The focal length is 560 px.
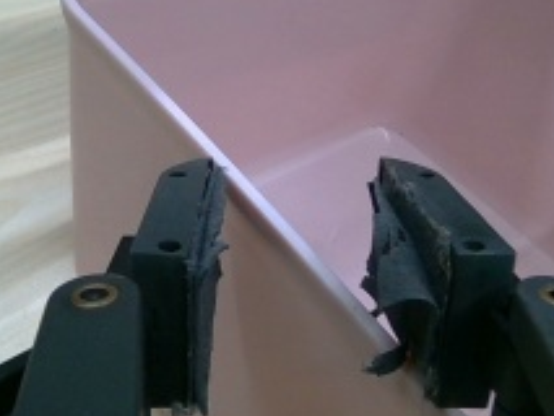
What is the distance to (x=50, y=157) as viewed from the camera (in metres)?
0.26

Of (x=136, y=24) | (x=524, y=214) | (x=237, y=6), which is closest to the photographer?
(x=136, y=24)

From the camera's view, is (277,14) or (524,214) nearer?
(277,14)

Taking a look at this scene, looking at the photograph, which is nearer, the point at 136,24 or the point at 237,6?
the point at 136,24

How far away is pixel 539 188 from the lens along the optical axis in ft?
0.93

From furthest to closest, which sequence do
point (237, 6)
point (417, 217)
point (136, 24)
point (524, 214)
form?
point (524, 214) → point (237, 6) → point (136, 24) → point (417, 217)

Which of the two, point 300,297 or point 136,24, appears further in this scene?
point 136,24

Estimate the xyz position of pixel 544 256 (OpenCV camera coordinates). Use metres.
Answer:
(0.134, 0.024, 0.291)

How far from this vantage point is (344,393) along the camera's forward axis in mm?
94

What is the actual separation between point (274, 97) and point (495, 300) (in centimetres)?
19.3

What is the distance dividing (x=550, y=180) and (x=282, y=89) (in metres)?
0.14

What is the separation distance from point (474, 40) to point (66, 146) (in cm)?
20.9

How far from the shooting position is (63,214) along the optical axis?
24.1cm

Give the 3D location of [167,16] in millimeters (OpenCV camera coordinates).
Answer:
(-37, -66, 188)

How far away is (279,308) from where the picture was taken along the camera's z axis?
0.10 meters

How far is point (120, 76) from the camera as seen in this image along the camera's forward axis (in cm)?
12.6

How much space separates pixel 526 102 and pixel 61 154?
225 millimetres

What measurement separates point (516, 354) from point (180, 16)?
0.16 metres

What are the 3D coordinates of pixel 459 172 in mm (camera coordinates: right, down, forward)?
(100, -20, 315)

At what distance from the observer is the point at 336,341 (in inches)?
3.57

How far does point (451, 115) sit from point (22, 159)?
0.22 meters

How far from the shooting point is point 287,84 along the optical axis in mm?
256

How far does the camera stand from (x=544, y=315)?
69 mm
